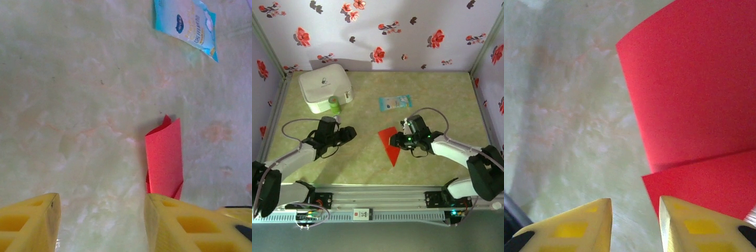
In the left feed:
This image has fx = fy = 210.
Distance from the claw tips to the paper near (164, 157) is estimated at 0.187 meters.
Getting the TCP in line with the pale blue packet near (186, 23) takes 0.117 meters right and 0.057 meters up.
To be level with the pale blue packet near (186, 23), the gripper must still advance 0.258 meters.
